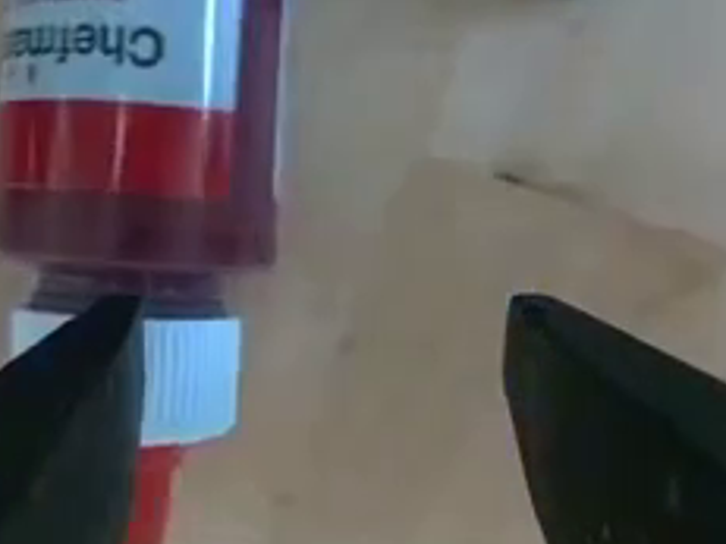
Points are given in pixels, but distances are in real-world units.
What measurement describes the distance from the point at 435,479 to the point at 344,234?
0.035m

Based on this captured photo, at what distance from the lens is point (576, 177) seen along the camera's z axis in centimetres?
14.0

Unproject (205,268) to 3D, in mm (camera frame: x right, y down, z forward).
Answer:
(-17, 0, 112)

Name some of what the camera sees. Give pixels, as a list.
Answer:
- white cap [161,366]

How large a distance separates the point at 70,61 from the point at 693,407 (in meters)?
0.069

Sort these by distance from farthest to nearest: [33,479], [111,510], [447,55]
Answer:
[447,55] → [111,510] → [33,479]

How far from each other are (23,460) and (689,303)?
0.099 metres

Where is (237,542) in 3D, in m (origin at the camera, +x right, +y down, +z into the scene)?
(-0.017, 0.036, 0.141)

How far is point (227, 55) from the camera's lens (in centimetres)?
10.9

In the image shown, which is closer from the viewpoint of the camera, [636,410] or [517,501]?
[636,410]

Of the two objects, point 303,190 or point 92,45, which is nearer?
point 92,45

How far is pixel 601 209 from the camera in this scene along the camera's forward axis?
0.141 meters

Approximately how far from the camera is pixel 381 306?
0.461 ft

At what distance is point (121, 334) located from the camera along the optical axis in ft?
0.308

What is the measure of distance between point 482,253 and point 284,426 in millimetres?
35

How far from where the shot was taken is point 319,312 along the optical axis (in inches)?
5.53

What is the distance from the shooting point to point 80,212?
0.107 metres

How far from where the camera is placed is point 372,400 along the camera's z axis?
0.463 ft
